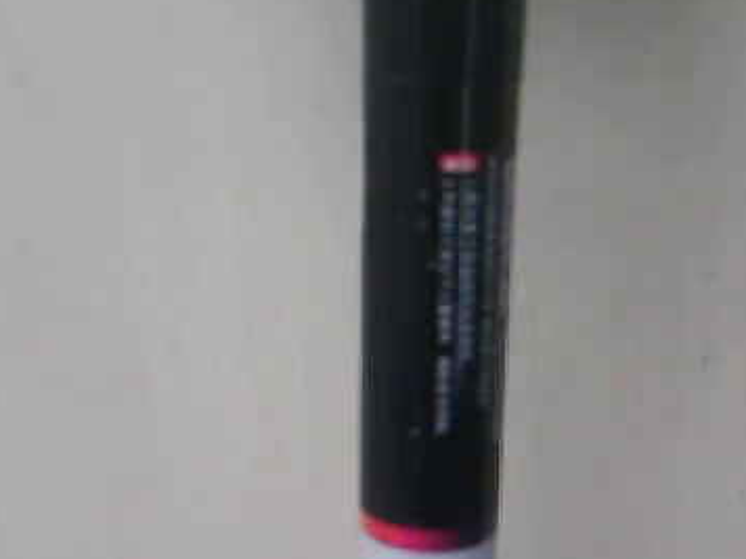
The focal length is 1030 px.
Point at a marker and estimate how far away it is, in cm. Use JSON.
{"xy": [441, 11], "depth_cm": 8.1}
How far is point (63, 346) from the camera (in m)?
0.178
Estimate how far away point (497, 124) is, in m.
0.084
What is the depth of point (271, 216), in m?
0.158
